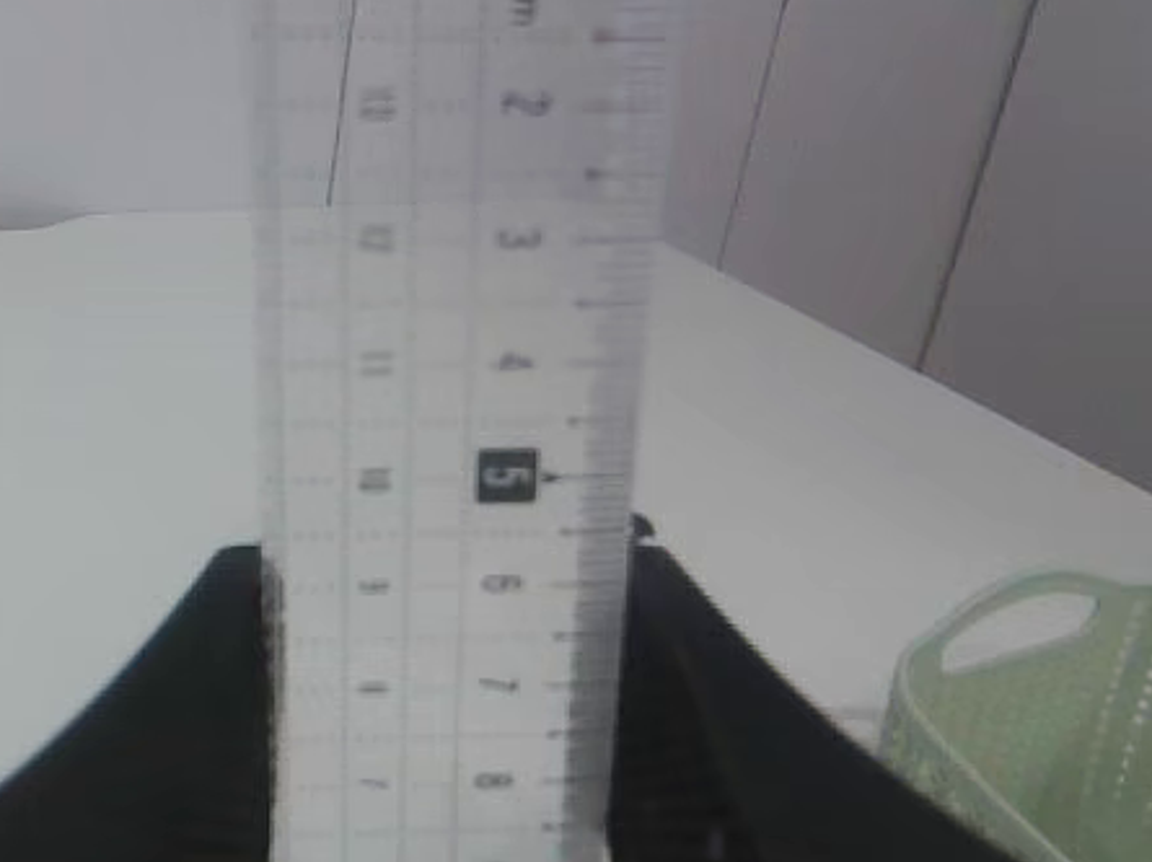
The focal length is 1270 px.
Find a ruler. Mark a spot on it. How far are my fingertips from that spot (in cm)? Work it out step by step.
Where the fingertips would meet: at (442, 638), depth ≈ 12.0 cm
Ruler: at (456, 350), depth ≈ 10.3 cm
Ahead = object depth - fingertip depth = 10.3 - 12.0 = -1.7 cm
Right of the fingertips ≈ 0.1 cm
Down from the fingertips ≈ -2.8 cm
Distance = sqrt(ahead^2 + right^2 + down^2) = sqrt((-1.7)^2 + 0.1^2 + (-2.8)^2) = 3.3 cm
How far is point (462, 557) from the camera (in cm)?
11.0
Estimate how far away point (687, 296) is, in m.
0.830
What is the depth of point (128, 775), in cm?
8.1
